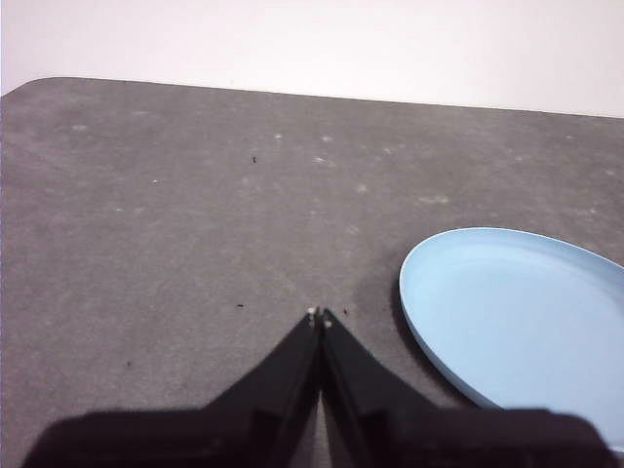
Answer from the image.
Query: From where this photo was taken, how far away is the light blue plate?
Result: about 32.0 centimetres
